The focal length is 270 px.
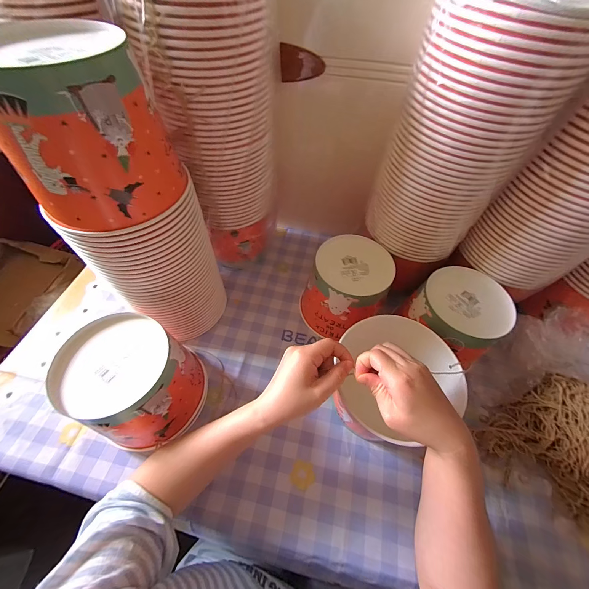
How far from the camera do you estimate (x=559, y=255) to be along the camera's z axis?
36.2 cm

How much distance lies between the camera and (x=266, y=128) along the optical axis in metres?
0.383

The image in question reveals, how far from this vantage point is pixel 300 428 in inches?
16.60

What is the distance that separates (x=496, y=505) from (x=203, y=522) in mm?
406

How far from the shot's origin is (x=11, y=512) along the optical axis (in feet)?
3.140

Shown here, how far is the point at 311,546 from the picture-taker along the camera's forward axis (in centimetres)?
34.7

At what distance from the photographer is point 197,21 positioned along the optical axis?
0.266 meters

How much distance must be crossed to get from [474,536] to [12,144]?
0.543m

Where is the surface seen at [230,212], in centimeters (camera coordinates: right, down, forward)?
(-10.6, -13.6, 44.2)

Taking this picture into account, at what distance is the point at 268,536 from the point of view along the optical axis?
35.2 centimetres

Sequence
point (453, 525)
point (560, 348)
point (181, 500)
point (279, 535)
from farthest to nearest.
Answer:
1. point (560, 348)
2. point (279, 535)
3. point (181, 500)
4. point (453, 525)

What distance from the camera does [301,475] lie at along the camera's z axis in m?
0.388

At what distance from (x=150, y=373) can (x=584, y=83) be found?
54.1 centimetres

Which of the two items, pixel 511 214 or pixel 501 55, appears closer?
pixel 501 55

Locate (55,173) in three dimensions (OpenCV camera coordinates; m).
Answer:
(-0.210, -0.106, 0.236)

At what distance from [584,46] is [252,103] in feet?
1.035

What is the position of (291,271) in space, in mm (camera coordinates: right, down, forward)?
(-7, -53, 605)

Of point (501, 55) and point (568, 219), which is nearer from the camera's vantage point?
point (501, 55)

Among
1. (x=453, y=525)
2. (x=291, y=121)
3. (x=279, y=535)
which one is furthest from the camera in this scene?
(x=291, y=121)

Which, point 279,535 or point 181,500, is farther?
point 279,535

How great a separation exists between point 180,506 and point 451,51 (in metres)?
0.569

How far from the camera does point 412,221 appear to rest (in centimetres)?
40.7

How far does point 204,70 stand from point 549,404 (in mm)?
661
